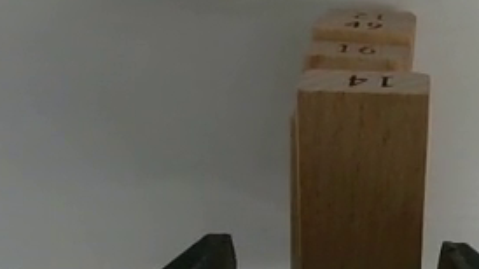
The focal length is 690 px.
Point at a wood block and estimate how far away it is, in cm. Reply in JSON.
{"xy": [359, 119], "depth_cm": 12.7}
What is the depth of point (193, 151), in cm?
22.8
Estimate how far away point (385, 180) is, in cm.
13.2
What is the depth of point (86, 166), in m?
0.234
